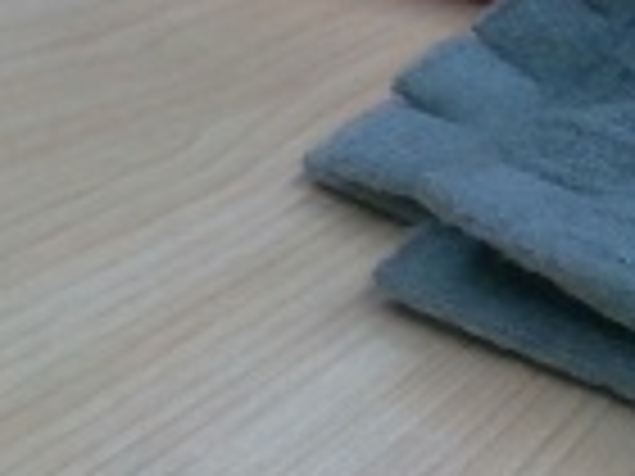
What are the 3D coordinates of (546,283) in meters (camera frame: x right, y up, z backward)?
(0.043, -0.009, -0.187)

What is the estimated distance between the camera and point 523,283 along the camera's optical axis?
188 mm

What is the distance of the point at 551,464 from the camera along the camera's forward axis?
0.165m

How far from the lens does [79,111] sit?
10.14 inches

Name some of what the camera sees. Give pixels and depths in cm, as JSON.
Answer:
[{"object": "top glove", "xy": [605, 165], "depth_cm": 19.5}]

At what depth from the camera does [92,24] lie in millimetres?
300

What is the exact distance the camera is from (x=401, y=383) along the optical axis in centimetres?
18.0

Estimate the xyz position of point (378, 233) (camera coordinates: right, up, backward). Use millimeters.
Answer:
(13, 1, -218)

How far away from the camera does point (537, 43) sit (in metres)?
0.220

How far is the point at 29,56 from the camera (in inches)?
11.11

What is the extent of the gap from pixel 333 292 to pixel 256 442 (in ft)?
0.143

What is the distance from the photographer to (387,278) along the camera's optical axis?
19.4 centimetres

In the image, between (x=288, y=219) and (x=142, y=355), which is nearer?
(x=142, y=355)

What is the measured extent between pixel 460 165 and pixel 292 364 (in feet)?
0.180

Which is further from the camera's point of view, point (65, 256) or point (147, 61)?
point (147, 61)

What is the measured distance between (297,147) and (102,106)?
5.4 cm

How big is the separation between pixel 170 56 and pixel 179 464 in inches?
6.04
